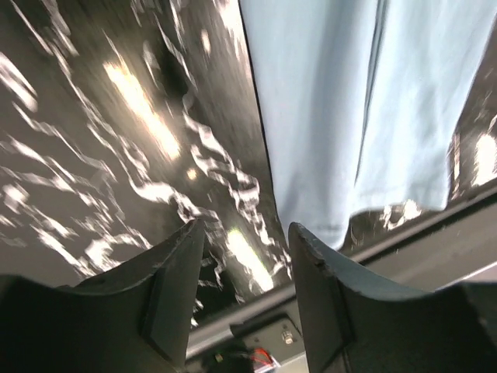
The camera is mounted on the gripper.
**You're trying to reach the cloth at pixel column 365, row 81. Move left or right? Answer in a sentence.**
To center on the cloth, the arm must translate right.

**Robot, how far forward along the approach axis is the cloth from your fingertips? (in centimeters) Answer in a sentence.**
In the pointing direction, the distance still to close between the jaws and the cloth is 13.7 cm.

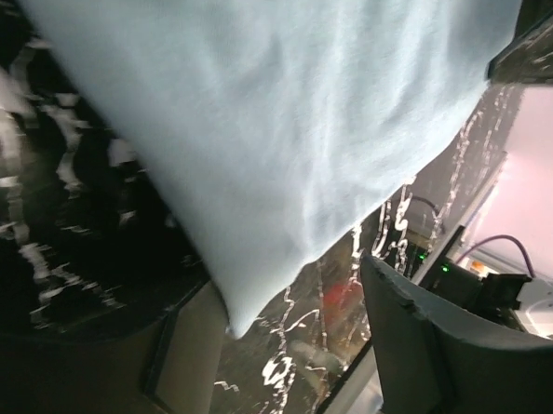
**Robot, how far forward along the approach axis is the cloth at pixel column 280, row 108 from your fingertips? (in centimeters) Answer in a sentence.**
In the pointing direction, the distance still to close between the jaws and the cloth is 2.9 cm.

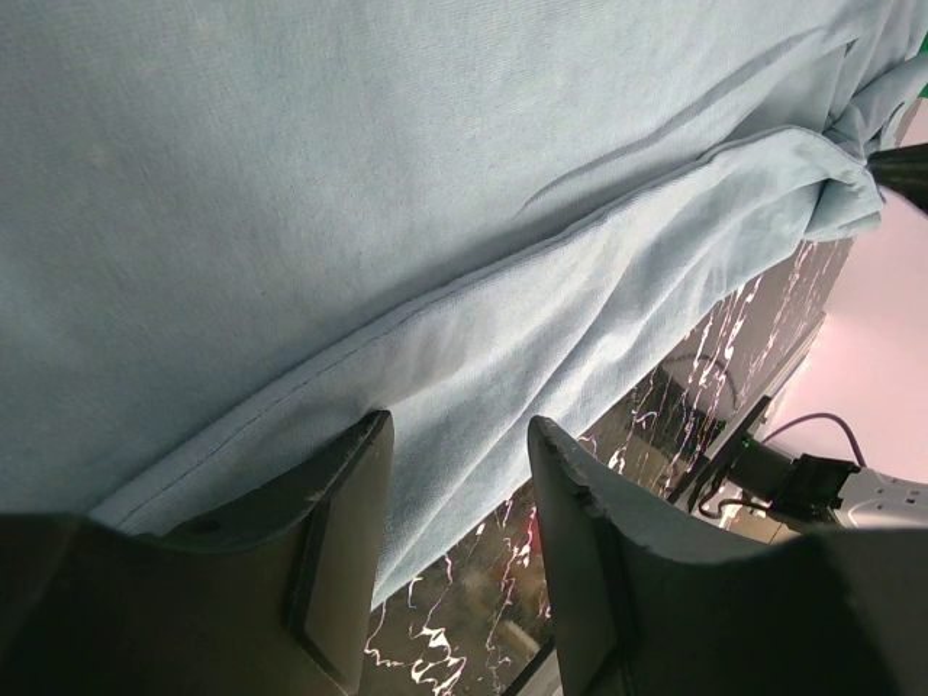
**Robot, how far forward along the approach axis is the blue cloth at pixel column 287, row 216 from your fingertips? (in centimeters) Answer in a sentence.**
In the pointing direction, the distance still to close between the jaws and the blue cloth is 0.7 cm.

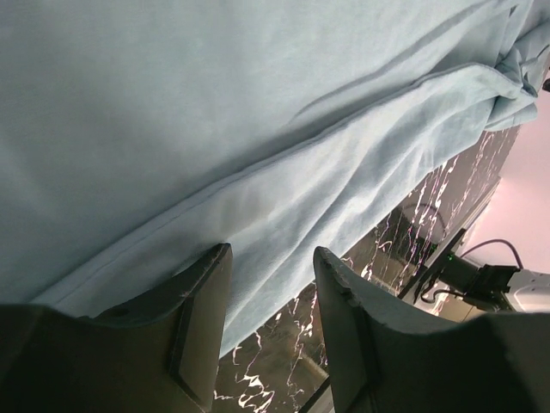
**Robot, how far forward along the approach axis is the blue cloth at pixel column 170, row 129 from your fingertips? (in centimeters) Answer in a sentence.**
In the pointing direction, the distance still to close between the jaws and the blue cloth is 0.8 cm.

